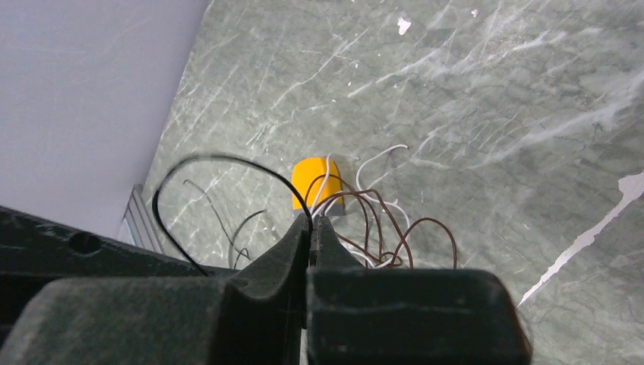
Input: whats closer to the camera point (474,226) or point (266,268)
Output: Point (266,268).
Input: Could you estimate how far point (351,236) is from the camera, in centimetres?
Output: 27.4 centimetres.
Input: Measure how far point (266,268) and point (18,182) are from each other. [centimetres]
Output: 59.4 centimetres.
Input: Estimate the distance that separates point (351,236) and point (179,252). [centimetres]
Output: 31.6 centimetres.
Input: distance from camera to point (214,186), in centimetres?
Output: 42.3 centimetres.
